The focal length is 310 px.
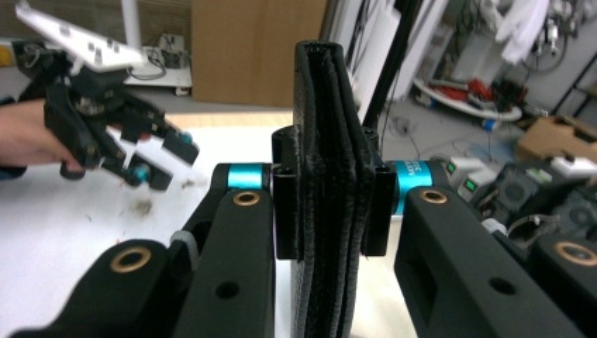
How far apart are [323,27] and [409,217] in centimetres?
199.8

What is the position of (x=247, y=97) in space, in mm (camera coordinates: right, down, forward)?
(-335, -463, 2005)

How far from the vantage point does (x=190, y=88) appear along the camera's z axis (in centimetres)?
195.0

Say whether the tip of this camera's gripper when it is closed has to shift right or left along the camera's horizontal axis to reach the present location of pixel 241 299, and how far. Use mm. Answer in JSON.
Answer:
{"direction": "left", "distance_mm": 18}

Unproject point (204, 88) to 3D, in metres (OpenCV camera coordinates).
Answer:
(-0.580, -0.500, 1.898)

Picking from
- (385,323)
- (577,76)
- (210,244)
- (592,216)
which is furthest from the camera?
(577,76)

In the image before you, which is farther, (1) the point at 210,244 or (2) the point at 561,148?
(2) the point at 561,148

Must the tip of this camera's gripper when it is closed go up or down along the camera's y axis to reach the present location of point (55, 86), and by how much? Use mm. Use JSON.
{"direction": "up", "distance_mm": 79}

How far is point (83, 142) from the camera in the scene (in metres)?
0.257

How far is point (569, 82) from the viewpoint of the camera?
95.75 inches

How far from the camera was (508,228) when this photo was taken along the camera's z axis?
1.342 m

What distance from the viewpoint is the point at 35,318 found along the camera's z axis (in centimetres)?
25.1

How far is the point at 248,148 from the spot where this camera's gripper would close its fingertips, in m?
0.406

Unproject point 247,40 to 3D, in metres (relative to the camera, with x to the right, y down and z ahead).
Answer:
(-0.297, -0.747, 1.775)

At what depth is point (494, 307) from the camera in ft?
0.153

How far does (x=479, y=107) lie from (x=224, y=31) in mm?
2018

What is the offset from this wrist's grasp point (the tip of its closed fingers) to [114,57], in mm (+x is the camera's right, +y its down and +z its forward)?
(-179, -110, 170)

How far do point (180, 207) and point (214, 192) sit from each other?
0.318 m

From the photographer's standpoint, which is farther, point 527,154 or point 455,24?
point 455,24

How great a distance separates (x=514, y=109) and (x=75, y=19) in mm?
3468

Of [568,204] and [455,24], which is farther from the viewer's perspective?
[455,24]

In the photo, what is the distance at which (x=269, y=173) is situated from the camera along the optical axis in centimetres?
9.0

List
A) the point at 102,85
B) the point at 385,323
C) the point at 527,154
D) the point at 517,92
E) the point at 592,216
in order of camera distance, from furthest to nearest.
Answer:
the point at 517,92
the point at 527,154
the point at 592,216
the point at 385,323
the point at 102,85

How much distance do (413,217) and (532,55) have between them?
10.184 feet

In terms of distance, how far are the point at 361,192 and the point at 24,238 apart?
0.376 meters

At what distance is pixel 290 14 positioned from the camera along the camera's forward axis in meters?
1.741

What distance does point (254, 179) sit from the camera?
0.089m
